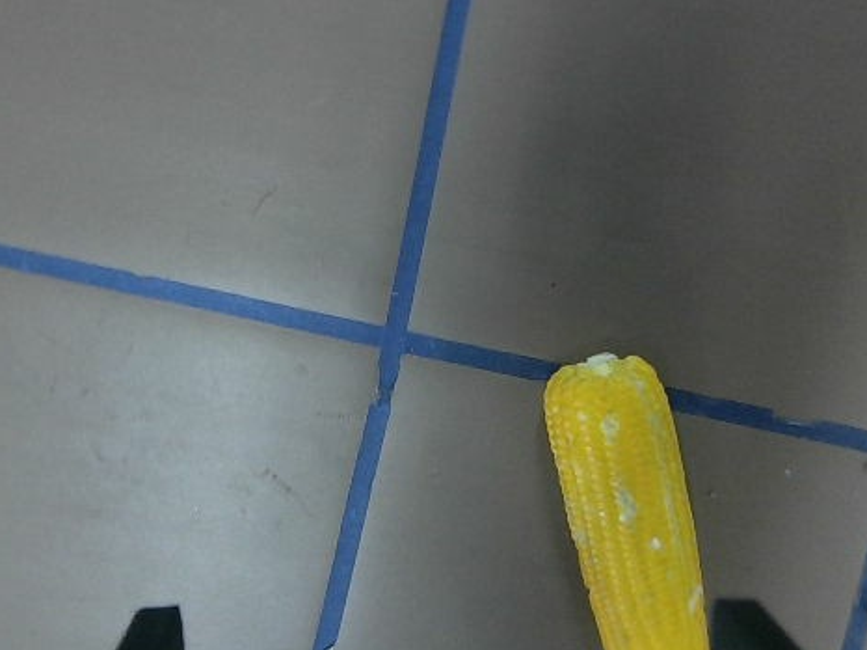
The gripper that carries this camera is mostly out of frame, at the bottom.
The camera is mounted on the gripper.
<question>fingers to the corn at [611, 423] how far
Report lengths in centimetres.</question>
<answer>20.4 centimetres in a straight line.</answer>
